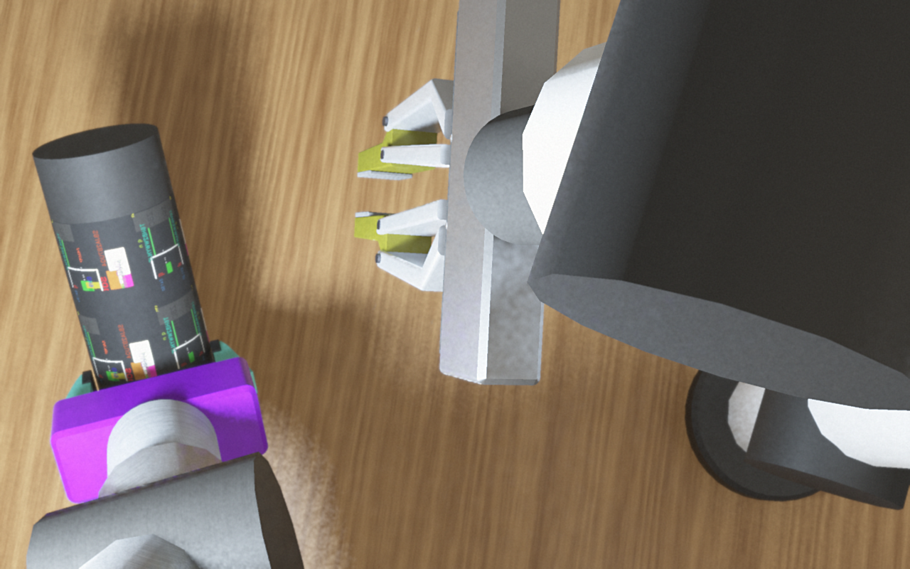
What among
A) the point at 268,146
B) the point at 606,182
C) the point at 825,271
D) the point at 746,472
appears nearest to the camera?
the point at 825,271

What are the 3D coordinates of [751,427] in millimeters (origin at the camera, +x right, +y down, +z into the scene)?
(203, 97, 799)

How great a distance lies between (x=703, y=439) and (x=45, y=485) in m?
0.498

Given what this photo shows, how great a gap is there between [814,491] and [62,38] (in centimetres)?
68.5

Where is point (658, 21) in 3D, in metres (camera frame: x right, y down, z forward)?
(0.045, -0.058, 0.260)

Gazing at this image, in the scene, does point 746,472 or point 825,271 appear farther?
point 746,472

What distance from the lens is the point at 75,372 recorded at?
906 mm

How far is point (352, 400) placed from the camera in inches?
35.44

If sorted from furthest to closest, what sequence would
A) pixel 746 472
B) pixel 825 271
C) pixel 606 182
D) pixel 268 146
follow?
pixel 268 146
pixel 746 472
pixel 606 182
pixel 825 271

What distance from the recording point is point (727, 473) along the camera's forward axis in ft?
2.803

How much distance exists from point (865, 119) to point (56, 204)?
563 mm

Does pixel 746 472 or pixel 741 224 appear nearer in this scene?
pixel 741 224

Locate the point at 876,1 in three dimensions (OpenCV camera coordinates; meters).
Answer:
(0.087, -0.058, 0.240)

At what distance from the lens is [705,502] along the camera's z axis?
0.886 m

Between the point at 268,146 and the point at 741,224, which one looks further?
the point at 268,146

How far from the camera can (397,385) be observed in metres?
0.902

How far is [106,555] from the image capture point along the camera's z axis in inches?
18.96

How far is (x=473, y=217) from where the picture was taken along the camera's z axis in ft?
1.404

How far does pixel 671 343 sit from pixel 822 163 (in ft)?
0.242

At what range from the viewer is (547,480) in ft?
2.917

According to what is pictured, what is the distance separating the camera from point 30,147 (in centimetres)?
93.5

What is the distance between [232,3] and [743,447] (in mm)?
533

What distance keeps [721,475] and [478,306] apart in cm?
49.3
